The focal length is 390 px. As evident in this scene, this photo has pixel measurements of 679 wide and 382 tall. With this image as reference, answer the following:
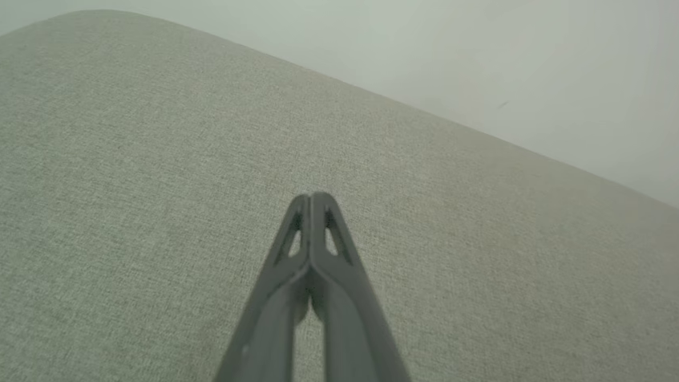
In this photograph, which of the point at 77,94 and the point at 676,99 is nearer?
the point at 77,94

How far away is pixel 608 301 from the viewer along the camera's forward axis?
0.292 m

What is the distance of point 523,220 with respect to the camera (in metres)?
0.331

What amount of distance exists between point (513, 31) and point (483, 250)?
0.443 m

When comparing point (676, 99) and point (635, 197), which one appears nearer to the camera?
point (635, 197)

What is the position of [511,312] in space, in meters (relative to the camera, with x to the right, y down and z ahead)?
(0.107, 0.076, 0.249)

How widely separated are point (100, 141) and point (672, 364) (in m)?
0.409

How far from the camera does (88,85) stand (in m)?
0.281

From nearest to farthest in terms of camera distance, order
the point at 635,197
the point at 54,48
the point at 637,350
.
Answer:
the point at 637,350
the point at 54,48
the point at 635,197

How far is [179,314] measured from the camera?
0.580ft

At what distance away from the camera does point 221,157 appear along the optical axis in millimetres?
261

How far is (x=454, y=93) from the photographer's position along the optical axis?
2.115ft

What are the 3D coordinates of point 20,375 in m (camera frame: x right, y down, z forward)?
(-0.123, 0.072, 0.135)

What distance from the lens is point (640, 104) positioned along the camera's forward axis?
25.35 inches

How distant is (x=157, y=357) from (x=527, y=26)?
635 millimetres

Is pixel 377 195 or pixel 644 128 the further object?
pixel 644 128

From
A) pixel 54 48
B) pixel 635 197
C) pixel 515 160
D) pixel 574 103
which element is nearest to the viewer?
pixel 54 48

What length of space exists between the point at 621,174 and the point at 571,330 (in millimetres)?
582

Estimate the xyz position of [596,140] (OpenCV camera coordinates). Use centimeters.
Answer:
(43.0, -8.4, 68.1)

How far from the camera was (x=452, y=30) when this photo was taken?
1.942ft

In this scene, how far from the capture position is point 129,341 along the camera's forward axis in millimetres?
160

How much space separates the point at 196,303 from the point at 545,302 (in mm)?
222
